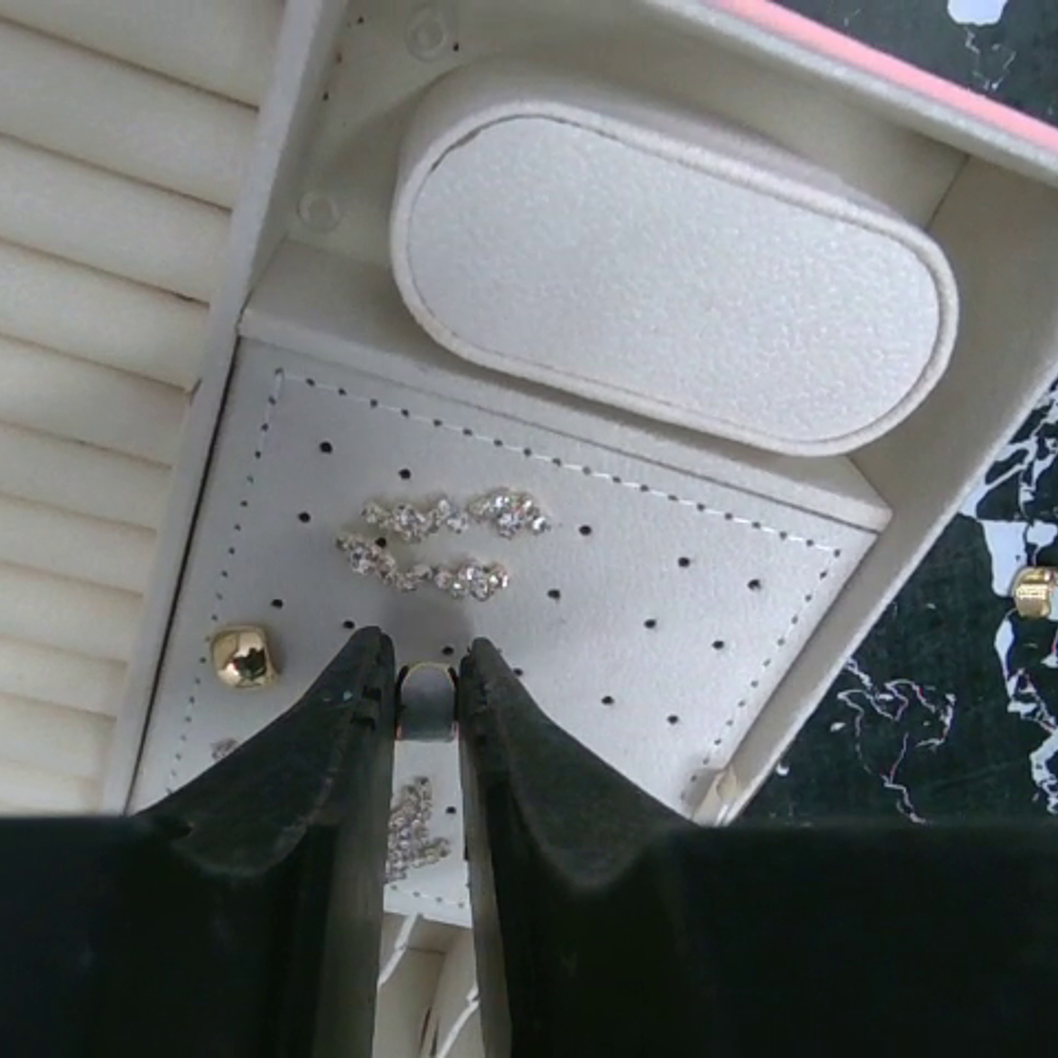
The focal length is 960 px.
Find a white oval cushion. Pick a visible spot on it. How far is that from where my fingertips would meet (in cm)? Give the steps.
Where the fingertips would meet: at (423, 652), depth ≈ 14.9 cm
White oval cushion: at (640, 263), depth ≈ 11.2 cm
Forward = object depth - fingertip depth = 11.2 - 14.9 = -3.7 cm
Right of the fingertips ≈ 2.6 cm
Down from the fingertips ≈ -5.0 cm
Total distance = √(forward² + right² + down²) = √((-3.7)² + 2.6² + (-5.0)²) = 6.7 cm
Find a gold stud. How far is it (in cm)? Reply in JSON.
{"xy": [239, 644], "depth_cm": 15.3}
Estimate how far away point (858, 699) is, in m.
0.264
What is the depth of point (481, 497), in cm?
13.8
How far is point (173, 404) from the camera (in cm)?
14.0
